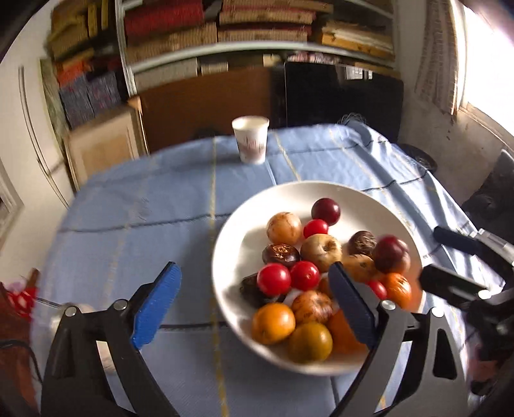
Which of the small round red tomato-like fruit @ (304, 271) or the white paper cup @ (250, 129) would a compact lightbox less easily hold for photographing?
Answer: the white paper cup
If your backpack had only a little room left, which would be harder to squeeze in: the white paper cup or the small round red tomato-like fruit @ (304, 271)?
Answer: the white paper cup
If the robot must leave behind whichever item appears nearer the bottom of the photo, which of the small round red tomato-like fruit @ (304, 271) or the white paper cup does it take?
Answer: the white paper cup
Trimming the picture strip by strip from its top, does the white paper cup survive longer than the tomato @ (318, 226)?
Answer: no
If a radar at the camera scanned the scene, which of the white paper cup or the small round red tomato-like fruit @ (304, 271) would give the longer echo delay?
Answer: the white paper cup
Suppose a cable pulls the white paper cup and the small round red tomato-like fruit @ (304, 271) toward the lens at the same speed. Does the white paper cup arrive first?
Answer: no
